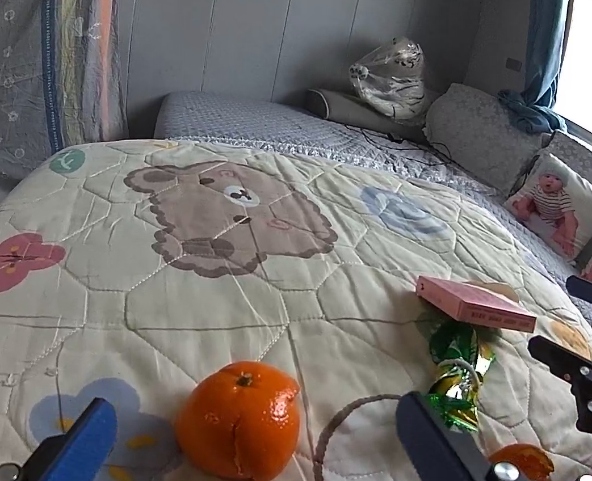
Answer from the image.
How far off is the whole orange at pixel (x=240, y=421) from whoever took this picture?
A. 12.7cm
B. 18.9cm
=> A
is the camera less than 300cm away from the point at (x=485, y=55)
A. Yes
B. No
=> A
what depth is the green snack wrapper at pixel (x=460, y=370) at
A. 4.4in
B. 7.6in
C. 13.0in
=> B
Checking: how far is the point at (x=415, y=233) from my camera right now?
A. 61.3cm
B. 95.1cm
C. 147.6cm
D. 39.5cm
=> D
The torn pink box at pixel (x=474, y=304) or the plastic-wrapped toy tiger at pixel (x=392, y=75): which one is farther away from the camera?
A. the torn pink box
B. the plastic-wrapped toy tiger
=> B
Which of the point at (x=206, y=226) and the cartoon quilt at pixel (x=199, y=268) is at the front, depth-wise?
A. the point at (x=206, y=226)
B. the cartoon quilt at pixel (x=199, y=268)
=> B
